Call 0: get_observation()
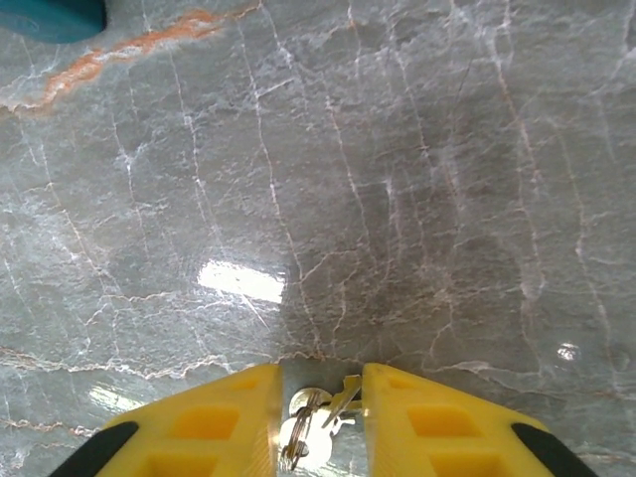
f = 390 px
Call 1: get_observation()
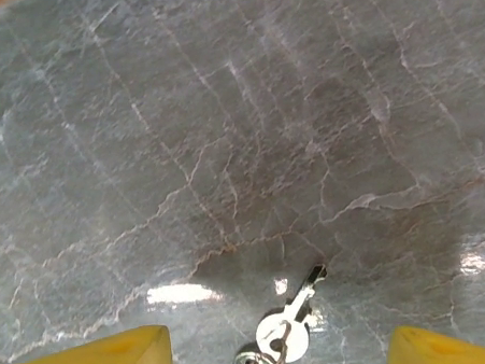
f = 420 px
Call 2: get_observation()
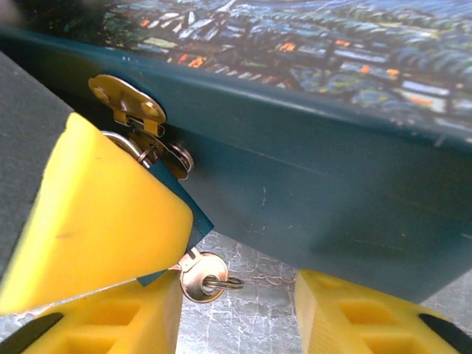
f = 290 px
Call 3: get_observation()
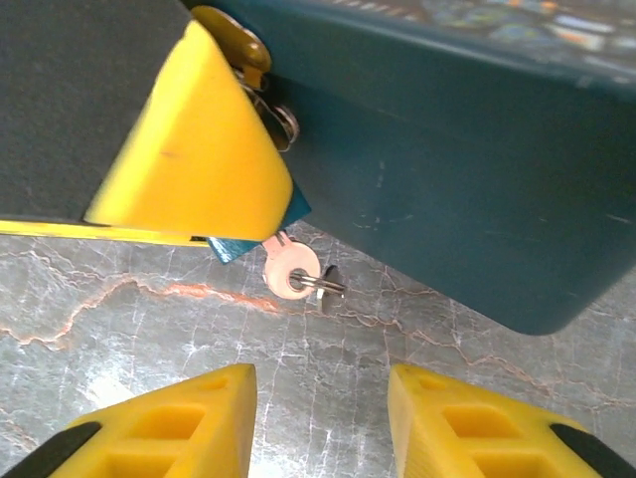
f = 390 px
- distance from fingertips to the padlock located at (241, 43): 7.7 cm
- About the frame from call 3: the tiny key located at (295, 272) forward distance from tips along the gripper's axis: 1.1 cm
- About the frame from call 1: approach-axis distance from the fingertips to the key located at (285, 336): 1.6 cm
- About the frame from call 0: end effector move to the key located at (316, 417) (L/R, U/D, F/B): left 0.2 cm, then down 1.2 cm, then back 0.1 cm
